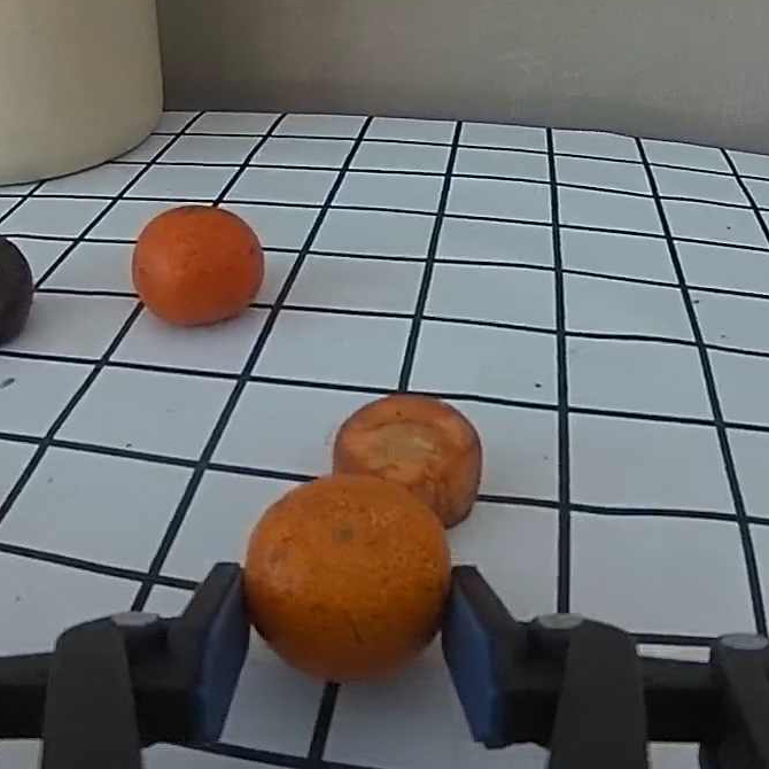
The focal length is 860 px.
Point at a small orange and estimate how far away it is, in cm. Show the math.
Pixel: (346, 579)
Endpoints: (243, 577), (449, 577)
Apparent size = 449 - 243 = 206 px
True size ≈ 3.3 cm
Distance from the camera = focal length · true size / apparent size = 860 · 3.3 / 206 = 13.8 cm
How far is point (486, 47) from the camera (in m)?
0.432
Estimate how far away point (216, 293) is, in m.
0.265
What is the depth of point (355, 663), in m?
0.132
